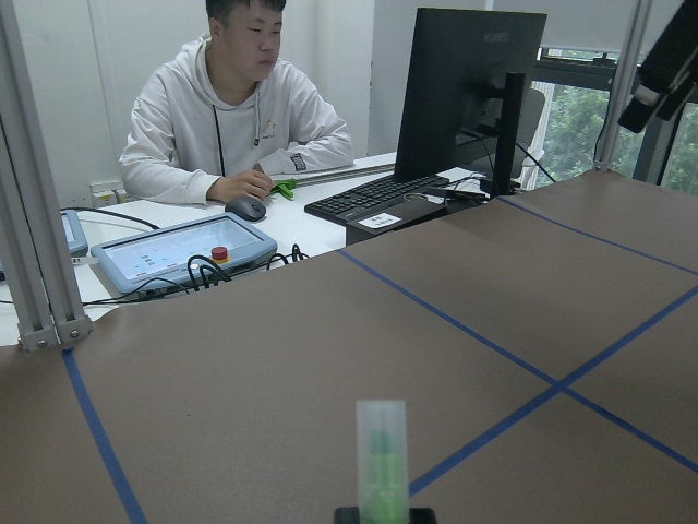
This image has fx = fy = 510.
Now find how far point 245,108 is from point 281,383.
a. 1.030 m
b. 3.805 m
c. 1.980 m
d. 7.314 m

a

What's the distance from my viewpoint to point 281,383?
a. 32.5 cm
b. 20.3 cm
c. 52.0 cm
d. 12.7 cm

c

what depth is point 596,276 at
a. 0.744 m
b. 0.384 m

a

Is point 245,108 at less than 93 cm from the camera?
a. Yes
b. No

b

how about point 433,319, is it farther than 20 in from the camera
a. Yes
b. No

a

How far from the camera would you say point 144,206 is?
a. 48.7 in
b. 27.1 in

a

